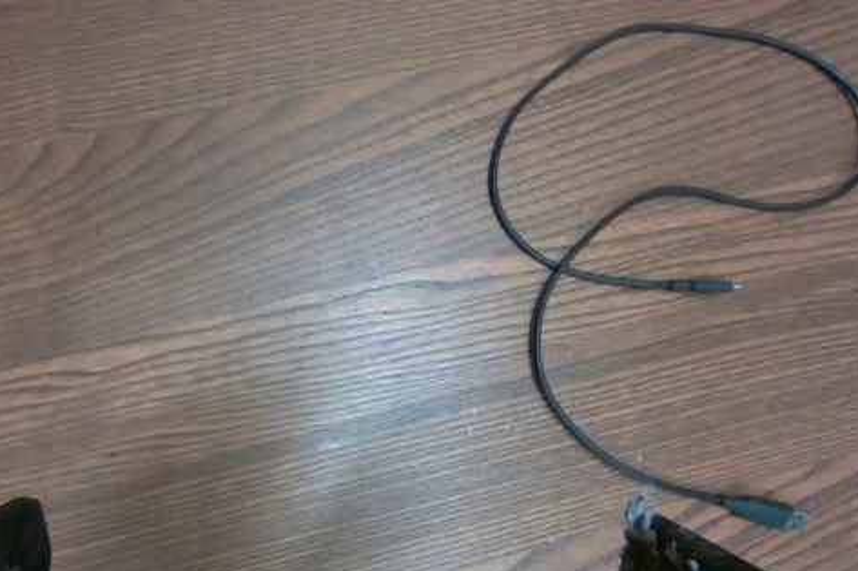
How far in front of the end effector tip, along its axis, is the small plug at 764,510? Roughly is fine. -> 18 centimeters
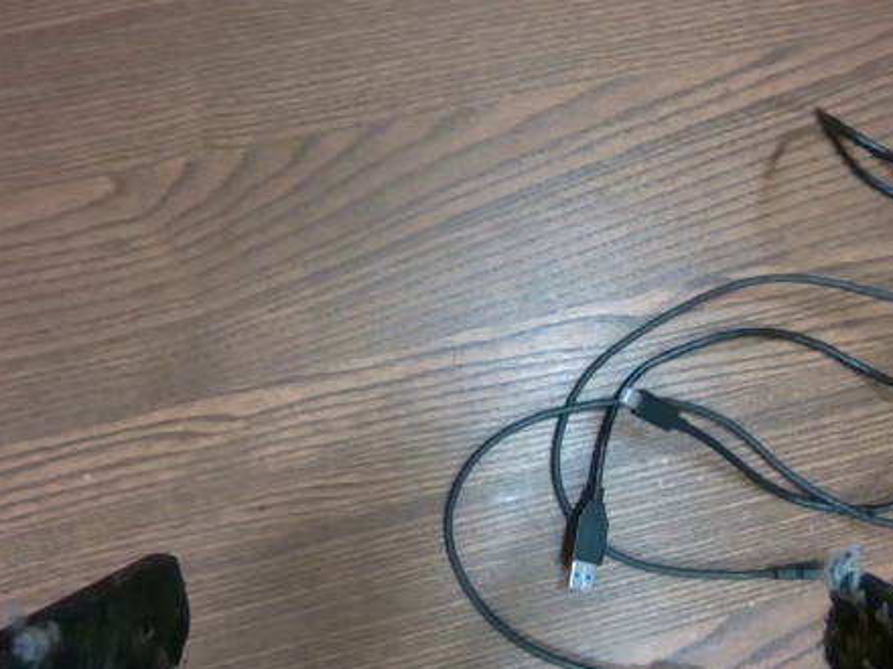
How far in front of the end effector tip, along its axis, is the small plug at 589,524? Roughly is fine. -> 17 centimeters
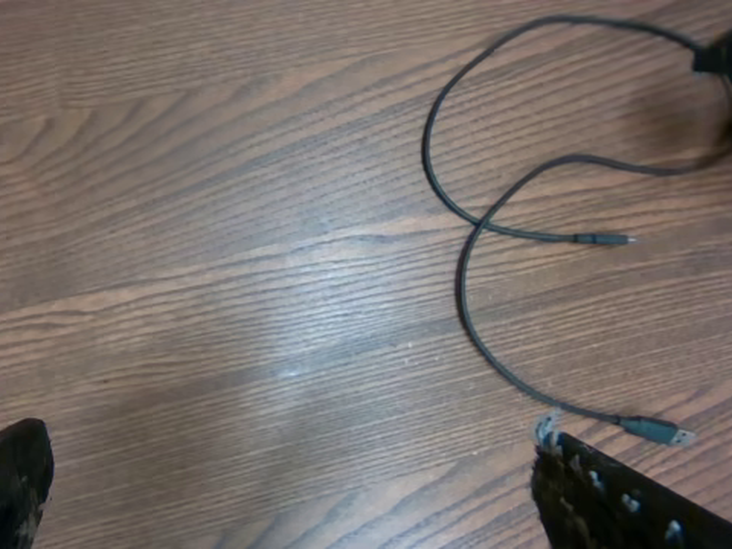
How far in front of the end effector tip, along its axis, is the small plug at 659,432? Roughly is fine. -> 18 centimeters
